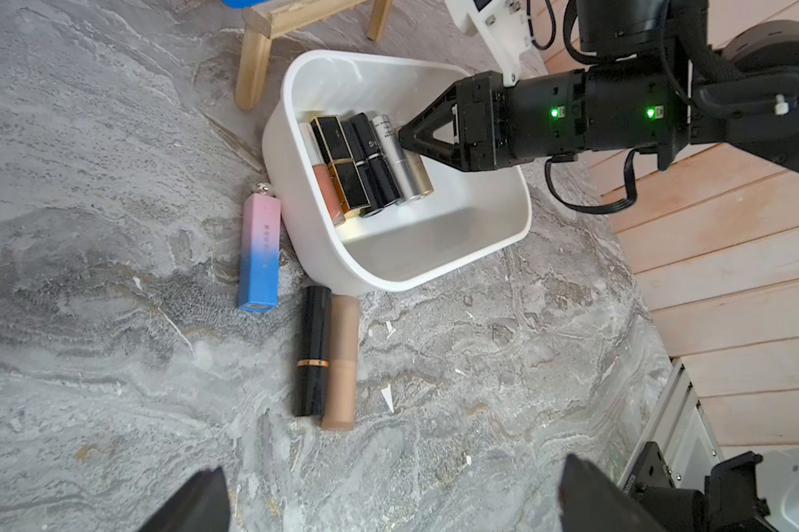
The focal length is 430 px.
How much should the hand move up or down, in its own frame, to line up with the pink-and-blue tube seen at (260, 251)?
1.5 inches down

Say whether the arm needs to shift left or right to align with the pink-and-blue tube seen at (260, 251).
Left

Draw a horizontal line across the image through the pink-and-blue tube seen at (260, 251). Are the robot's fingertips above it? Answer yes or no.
No

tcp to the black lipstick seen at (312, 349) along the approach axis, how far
5.9 inches

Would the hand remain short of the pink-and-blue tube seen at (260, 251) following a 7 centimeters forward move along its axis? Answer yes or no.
Yes

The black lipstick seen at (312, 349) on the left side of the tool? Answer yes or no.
Yes

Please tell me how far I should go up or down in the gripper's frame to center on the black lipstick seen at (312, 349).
3.7 inches down

